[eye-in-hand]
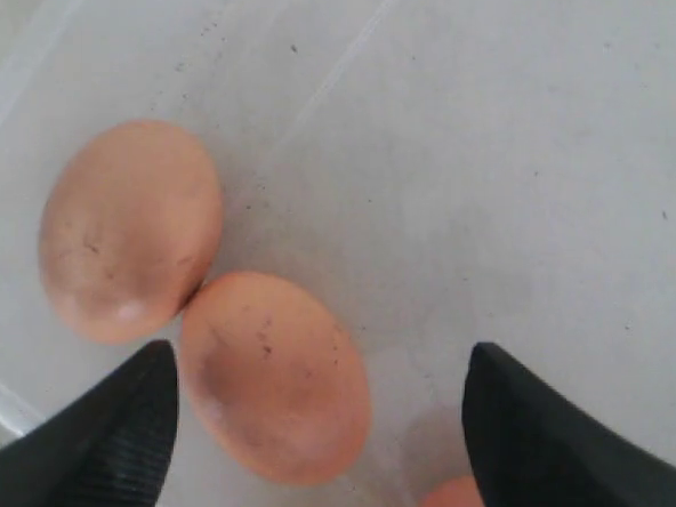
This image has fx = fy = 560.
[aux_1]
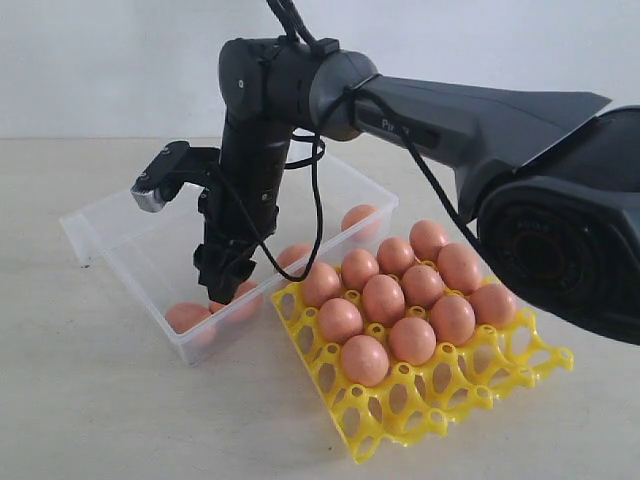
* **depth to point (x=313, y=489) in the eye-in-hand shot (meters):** 0.178
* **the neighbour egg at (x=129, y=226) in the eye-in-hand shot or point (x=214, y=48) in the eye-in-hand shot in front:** neighbour egg at (x=129, y=226) in the eye-in-hand shot
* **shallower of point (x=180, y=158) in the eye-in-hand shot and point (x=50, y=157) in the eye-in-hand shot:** point (x=180, y=158) in the eye-in-hand shot
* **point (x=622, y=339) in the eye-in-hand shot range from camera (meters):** 0.170
